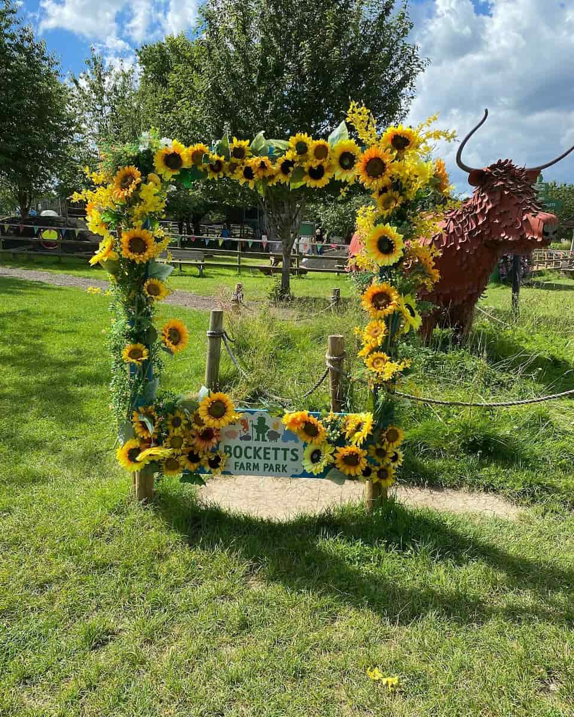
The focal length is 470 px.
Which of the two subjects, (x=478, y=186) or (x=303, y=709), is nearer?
(x=303, y=709)

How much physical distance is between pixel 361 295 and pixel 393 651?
1.98 meters

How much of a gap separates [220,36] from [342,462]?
11.1 m

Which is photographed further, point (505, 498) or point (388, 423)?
point (505, 498)

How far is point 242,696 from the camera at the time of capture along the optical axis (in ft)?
6.48

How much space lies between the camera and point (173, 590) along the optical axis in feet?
8.34

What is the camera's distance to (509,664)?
2.15 meters

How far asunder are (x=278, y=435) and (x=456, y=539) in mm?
1322

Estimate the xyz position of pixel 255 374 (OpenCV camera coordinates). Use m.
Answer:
(-0.35, 0.18, 5.21)

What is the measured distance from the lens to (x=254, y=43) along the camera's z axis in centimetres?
1045

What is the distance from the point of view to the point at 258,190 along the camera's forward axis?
10.4 ft

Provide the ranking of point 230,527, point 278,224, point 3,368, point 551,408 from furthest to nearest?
point 278,224 > point 3,368 > point 551,408 > point 230,527

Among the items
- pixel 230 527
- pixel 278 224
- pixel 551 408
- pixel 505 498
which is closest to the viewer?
pixel 230 527

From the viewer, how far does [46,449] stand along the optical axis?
4.08 meters

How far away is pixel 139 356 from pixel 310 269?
14.3 meters

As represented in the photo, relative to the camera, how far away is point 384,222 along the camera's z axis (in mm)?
2850

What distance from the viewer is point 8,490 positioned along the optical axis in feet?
11.1

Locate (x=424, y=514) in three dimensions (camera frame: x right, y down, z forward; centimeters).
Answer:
(95, 108, 325)

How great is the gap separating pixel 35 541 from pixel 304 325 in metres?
4.65

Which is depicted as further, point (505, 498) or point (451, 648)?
point (505, 498)

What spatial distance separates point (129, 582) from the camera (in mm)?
2582

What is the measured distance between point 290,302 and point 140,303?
266 inches

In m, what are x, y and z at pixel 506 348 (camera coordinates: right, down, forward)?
(2.83, -0.13, 6.05)
